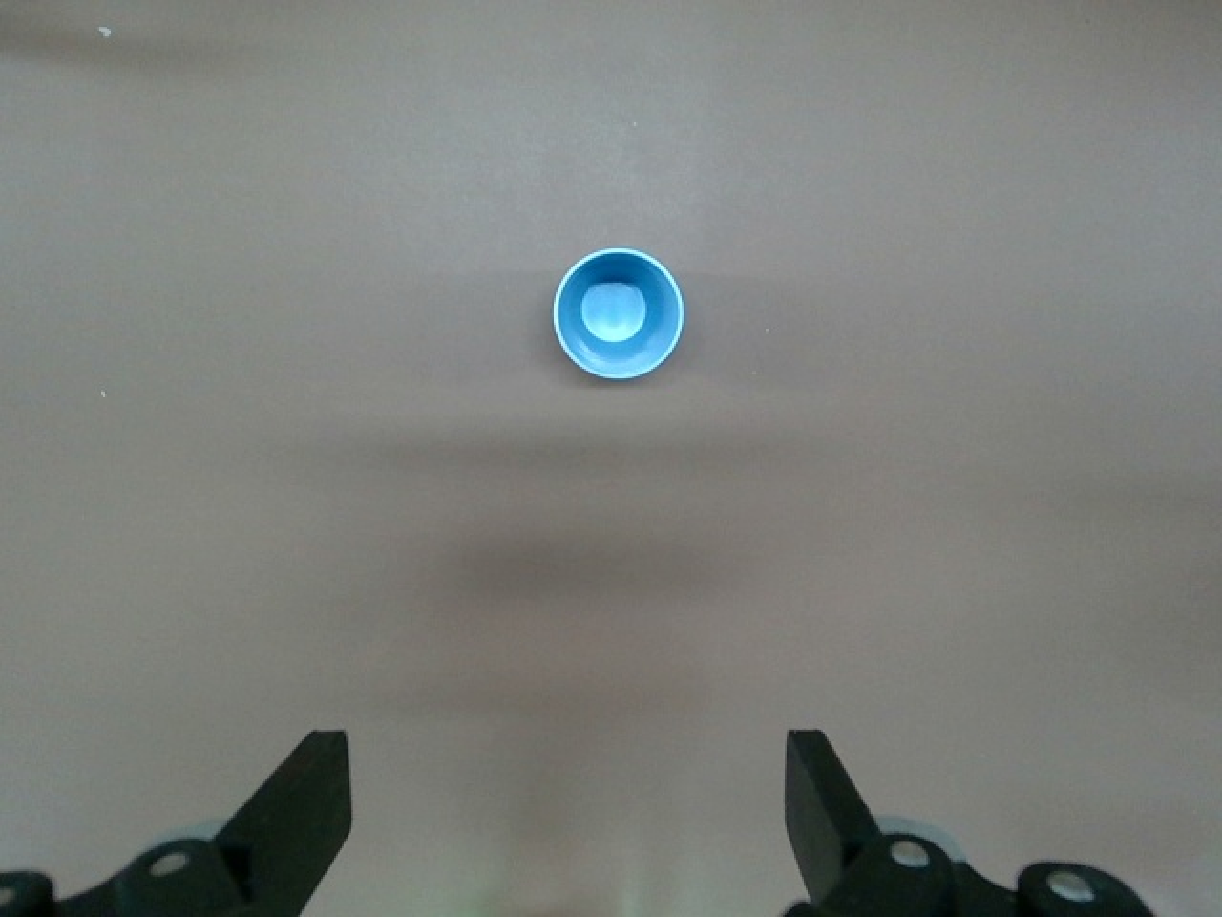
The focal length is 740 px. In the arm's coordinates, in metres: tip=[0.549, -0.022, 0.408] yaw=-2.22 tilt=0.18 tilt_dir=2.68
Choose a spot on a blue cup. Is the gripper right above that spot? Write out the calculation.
Blue cup: pixel (617, 314)
Spot straight below the gripper: (584, 404)
Gap right in the picture ≈ 0.027 m
Gap up in the picture ≈ 0.068 m
Picture right, in the arm's axes = (cos(yaw), sin(yaw)) = (cos(-2.22), sin(-2.22)) = (-0.605, -0.797)
Picture up, in the arm's axes = (-sin(yaw), cos(yaw)) = (0.797, -0.605)
Move = gap right × picture right + gap up × picture up = 0.027 × (-0.605, -0.797) + 0.068 × (0.797, -0.605) = (0.038, -0.063) m
Target = tip + move = (0.549, -0.022) + (0.038, -0.063) = (0.587, -0.085) m
Distance to move = √(0.038² + (-0.063)²) = 0.074 m
Lined up (within 0.02 m)? 0.074 ≥ 0.02, so no
